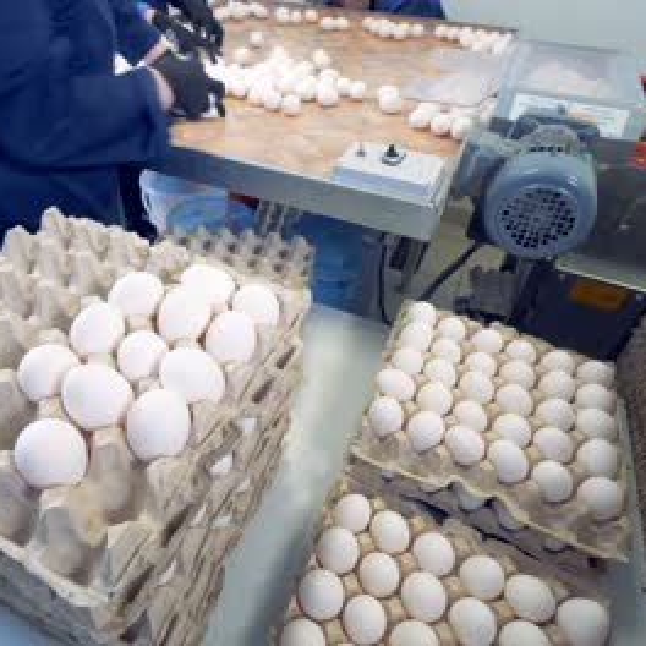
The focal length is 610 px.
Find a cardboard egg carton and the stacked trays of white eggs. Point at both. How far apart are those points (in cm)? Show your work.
Cardboard egg carton: pixel (485, 483), depth ≈ 59.9 cm
Stacked trays of white eggs: pixel (500, 434), depth ≈ 63.6 cm
Offset in the image plane ≈ 5.0 cm
Depth offset = 63.6 − 59.9 = 3.7 cm
Distance = √(offset in the image plane² + depth offset²) = √(5.0² + 3.7²) = 6.2 cm
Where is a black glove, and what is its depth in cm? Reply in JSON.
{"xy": [189, 86], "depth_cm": 88.8}
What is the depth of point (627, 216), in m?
0.885
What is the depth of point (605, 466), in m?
0.605
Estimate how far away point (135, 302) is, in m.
0.545
